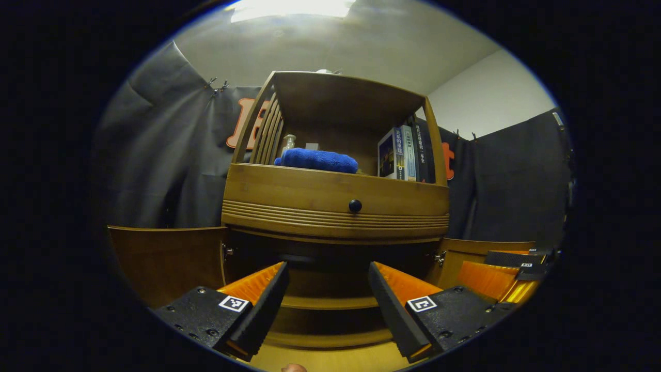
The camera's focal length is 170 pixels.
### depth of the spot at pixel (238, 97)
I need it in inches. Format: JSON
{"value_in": 28.4}

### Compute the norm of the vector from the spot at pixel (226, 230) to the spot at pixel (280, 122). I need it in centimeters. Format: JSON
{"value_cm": 63.3}

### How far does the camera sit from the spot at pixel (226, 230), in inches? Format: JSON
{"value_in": 11.3}

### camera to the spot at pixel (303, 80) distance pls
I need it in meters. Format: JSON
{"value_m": 0.479}

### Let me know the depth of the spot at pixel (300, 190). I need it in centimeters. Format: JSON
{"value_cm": 32.0}

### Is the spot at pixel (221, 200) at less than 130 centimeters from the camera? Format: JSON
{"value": true}

